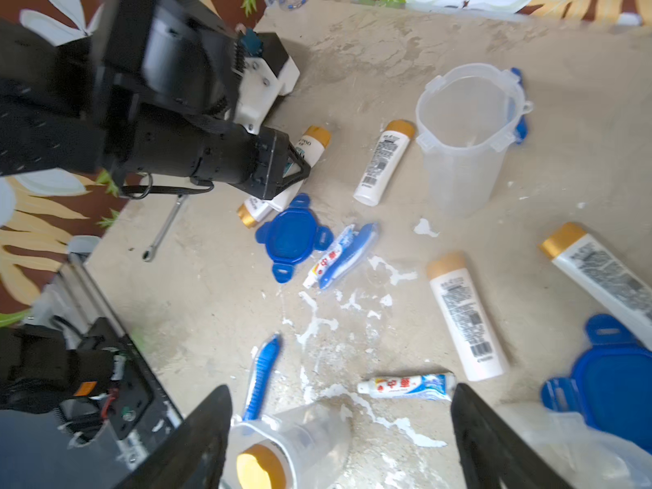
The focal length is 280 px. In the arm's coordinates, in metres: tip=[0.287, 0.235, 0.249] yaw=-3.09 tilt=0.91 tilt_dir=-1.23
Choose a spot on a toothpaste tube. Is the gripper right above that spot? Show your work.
Toothpaste tube: pixel (406, 385)
Where the gripper would land: (413, 378)
Offset right in the picture ≈ -0.007 m
Offset up in the picture ≈ -0.007 m
Picture right, in the arm's axes = (cos(yaw), sin(yaw)) = (cos(-3.09), sin(-3.09)) = (-0.999, -0.052)
Picture up, in the arm's axes = (-sin(yaw), cos(yaw)) = (0.052, -0.999)
Move = offset right × picture right + offset up × picture up = -0.007 × (-0.999, -0.052) + (-0.007) × (0.052, -0.999) = (0.007, 0.007) m
Target = tip + move = (0.287, 0.235) + (0.007, 0.007) = (0.294, 0.242) m
Distance to move = √(0.007² + 0.007²) = 0.010 m
Lined up (within 0.02 m)? 0.010 < 0.02, so yes
